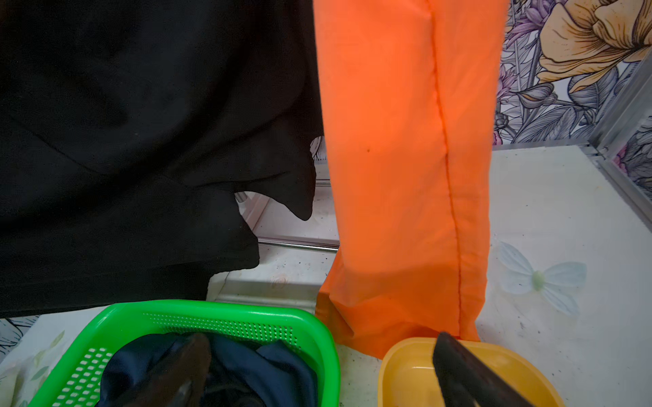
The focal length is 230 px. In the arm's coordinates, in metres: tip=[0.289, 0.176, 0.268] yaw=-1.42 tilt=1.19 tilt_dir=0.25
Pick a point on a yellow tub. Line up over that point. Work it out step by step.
Yellow tub: pixel (408, 386)
Going straight down, the gripper lands at: (367, 400)
Offset right in the picture ≈ 0.052 m
Offset up in the picture ≈ 0.012 m
Picture right, in the arm's axes = (cos(yaw), sin(yaw)) = (cos(-1.42), sin(-1.42)) = (0.150, -0.989)
Picture up, in the arm's axes = (-sin(yaw), cos(yaw)) = (0.989, 0.150)
Move = offset right × picture right + offset up × picture up = 0.052 × (0.150, -0.989) + 0.012 × (0.989, 0.150) = (0.020, -0.050) m
New position = tip + move = (0.289, 0.176) + (0.020, -0.050) = (0.309, 0.126) m
Length of the move = √(0.020² + (-0.050)²) = 0.054 m
Lined up before moving (within 0.02 m)? 0.054 ≥ 0.02, so no
